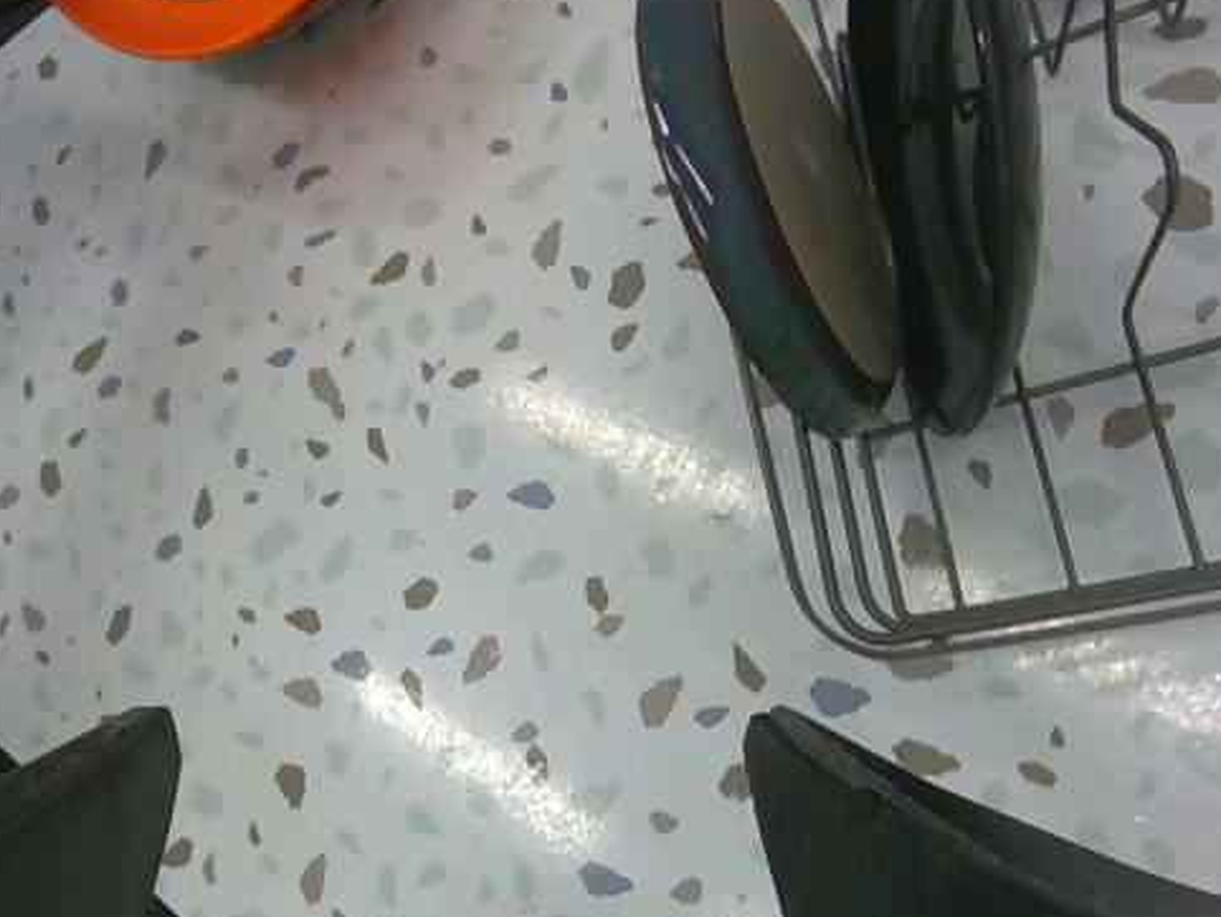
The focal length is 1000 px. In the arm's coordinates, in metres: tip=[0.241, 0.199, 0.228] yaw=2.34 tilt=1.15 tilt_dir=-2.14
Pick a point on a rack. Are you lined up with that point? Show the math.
Rack: pixel (887, 515)
Where the gripper would land if lowered straight down: (757, 782)
Offset right in the image ≈ 0.050 m
Offset up in the image ≈ 0.086 m
Image right, in the arm's axes = (cos(yaw), sin(yaw)) = (cos(2.34), sin(2.34)) = (-0.696, 0.718)
Image up, in the arm's axes = (-sin(yaw), cos(yaw)) = (-0.718, -0.696)
Move = offset right × image right + offset up × image up = 0.050 × (-0.696, 0.718) + 0.086 × (-0.718, -0.696) = (-0.097, -0.024) m
Target = tip + move = (0.241, 0.199) + (-0.097, -0.024) = (0.144, 0.175) m
Distance to move = √((-0.097)² + (-0.024)²) = 0.100 m
Lined up (within 0.02 m)? 0.100 ≥ 0.02, so no
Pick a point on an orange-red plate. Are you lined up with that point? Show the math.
Orange-red plate: pixel (168, 34)
Where the gripper would land if lowered straight down: (757, 782)
Offset right in the image ≈ -0.185 m
Offset up in the image ≈ 0.290 m
Image right, in the arm's axes = (cos(yaw), sin(yaw)) = (cos(2.34), sin(2.34)) = (-0.696, 0.718)
Image up, in the arm's axes = (-sin(yaw), cos(yaw)) = (-0.718, -0.696)
Move = offset right × image right + offset up × image up = -0.185 × (-0.696, 0.718) + 0.290 × (-0.718, -0.696) = (-0.079, -0.335) m
Target = tip + move = (0.241, 0.199) + (-0.079, -0.335) = (0.162, -0.136) m
Distance to move = √((-0.079)² + (-0.335)²) = 0.344 m
Lined up (within 0.02 m)? 0.344 ≥ 0.02, so no
